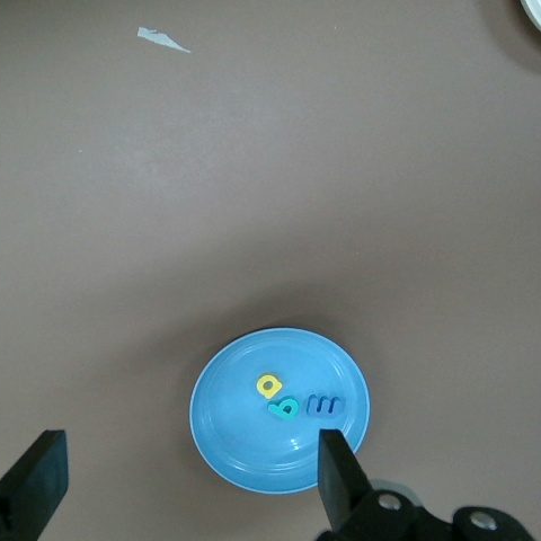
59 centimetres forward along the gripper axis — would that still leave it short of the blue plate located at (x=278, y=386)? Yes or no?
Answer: no
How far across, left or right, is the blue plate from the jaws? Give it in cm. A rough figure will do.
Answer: right by 7 centimetres
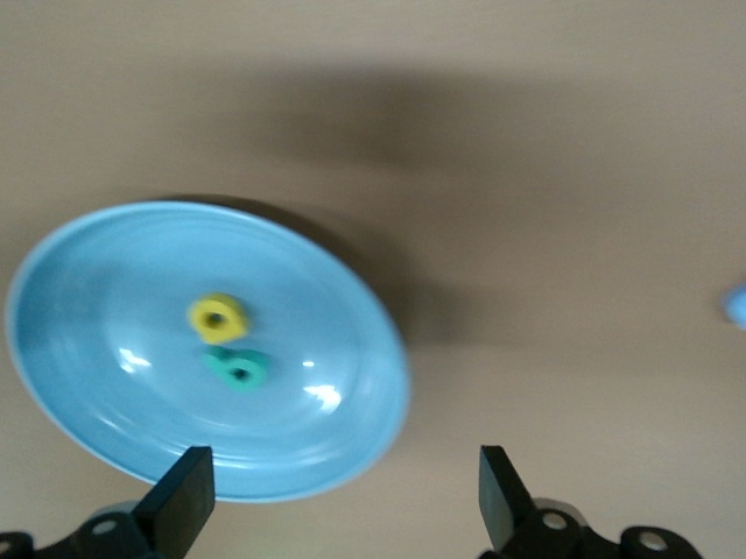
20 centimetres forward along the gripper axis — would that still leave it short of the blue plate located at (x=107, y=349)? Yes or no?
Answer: no
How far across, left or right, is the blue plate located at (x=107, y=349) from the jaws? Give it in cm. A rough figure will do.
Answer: left by 14 centimetres
